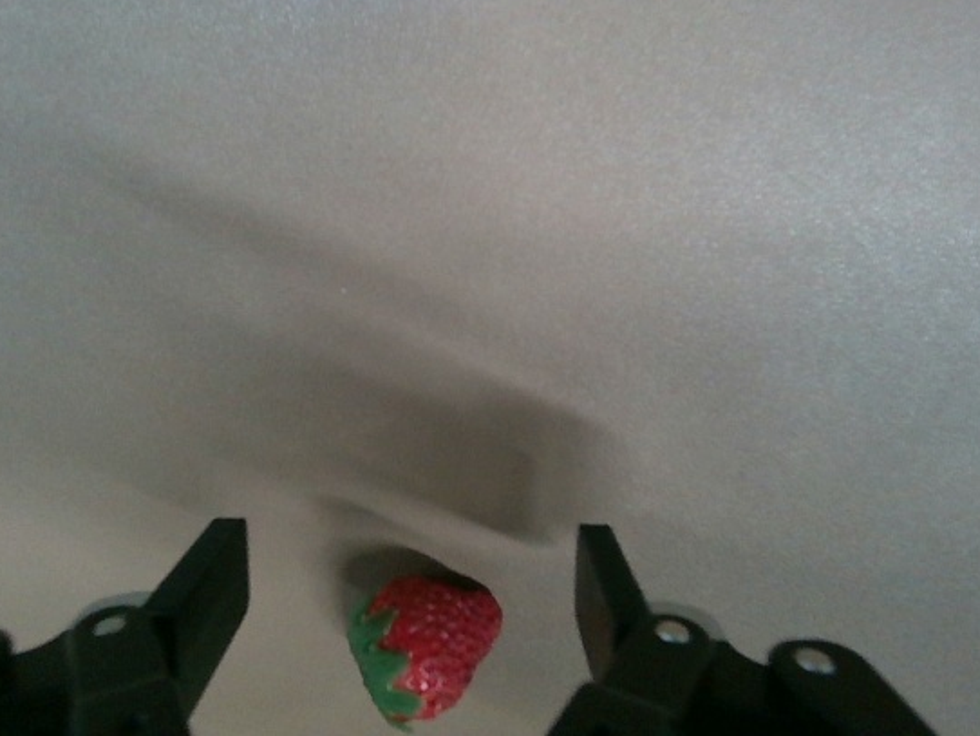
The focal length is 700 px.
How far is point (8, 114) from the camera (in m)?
0.154
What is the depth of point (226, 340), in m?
0.162
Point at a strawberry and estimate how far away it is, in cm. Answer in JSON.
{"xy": [420, 637], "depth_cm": 16.0}
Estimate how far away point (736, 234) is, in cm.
14.4
